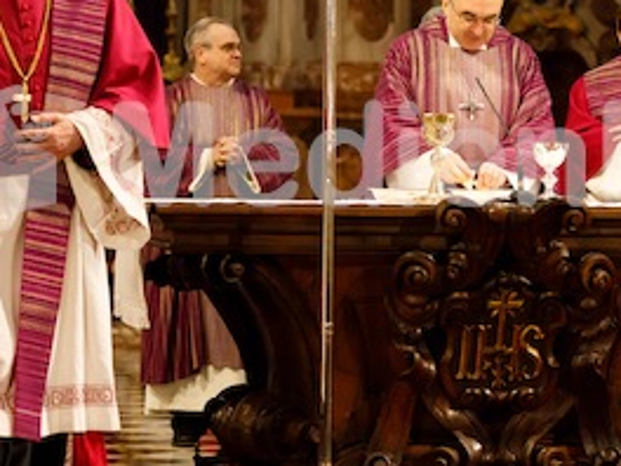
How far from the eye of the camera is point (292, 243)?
12.2 metres

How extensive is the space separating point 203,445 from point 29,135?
6.47 meters

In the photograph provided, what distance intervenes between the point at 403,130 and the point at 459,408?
1527mm

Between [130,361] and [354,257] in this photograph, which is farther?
[130,361]

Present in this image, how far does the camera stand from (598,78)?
1505cm

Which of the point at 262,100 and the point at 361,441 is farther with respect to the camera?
the point at 262,100

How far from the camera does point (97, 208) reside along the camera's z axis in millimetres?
10862

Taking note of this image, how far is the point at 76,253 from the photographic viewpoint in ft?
35.8

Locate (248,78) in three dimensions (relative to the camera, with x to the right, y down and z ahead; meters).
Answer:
(-0.46, -1.13, 30.91)

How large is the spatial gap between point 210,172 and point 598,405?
4436 mm

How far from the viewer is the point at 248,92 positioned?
1753cm

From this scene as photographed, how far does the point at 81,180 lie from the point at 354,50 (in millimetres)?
19930

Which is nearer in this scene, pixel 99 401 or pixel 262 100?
pixel 99 401

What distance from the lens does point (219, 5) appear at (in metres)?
31.6

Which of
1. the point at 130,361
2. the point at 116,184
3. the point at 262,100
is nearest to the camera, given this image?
the point at 116,184

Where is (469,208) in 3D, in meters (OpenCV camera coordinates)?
(0.46, -0.07, 12.29)

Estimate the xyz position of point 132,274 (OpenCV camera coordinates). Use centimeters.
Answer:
(-72, 17, 1719)

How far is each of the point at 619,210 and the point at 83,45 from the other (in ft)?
7.32

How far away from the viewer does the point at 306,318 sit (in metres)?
12.5

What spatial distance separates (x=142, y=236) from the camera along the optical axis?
10.9 meters

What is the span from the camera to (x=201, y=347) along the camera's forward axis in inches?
685

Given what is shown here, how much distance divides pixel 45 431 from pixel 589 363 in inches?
94.8

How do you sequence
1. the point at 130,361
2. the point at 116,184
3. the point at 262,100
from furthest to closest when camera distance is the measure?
1. the point at 130,361
2. the point at 262,100
3. the point at 116,184
